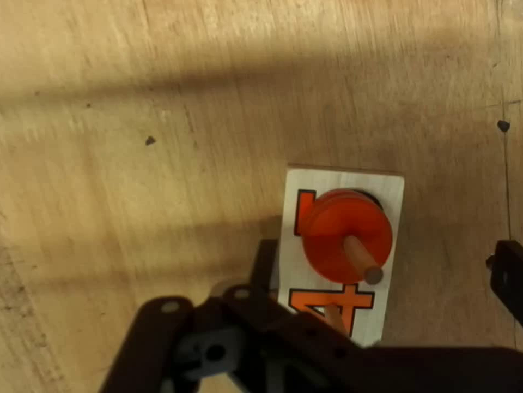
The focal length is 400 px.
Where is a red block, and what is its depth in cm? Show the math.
Pixel: (346, 240)
Endpoints: (307, 260), (382, 211)
Apparent size = √((382 − 307)² + (260 − 211)²) = 90 px
True size ≈ 4.0 cm
Distance = focal length × true size ÷ apparent size = 400 × 4.0 ÷ 90 = 17.8 cm
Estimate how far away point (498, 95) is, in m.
0.186
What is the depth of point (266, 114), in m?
0.177
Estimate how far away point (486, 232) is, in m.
0.203
